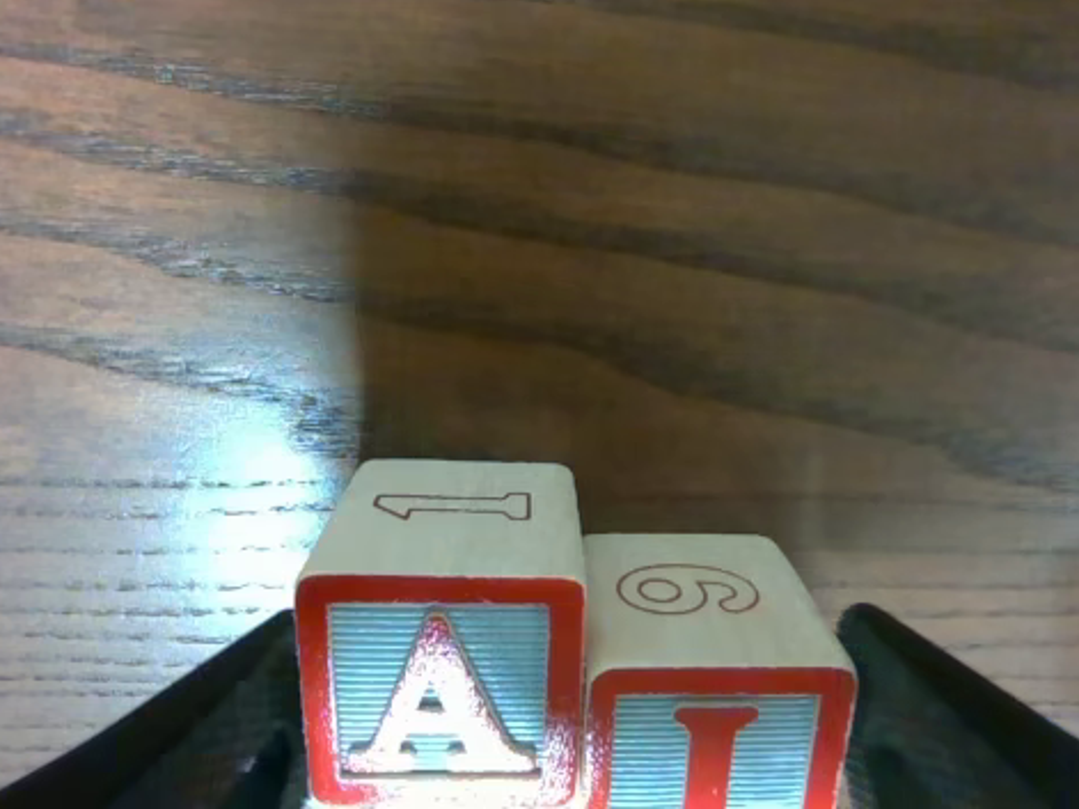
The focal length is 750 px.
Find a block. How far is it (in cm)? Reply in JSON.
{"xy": [720, 672], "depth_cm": 8.0}
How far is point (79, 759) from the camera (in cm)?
6.1
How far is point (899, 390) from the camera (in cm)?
10.3
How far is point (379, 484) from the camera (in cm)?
9.4
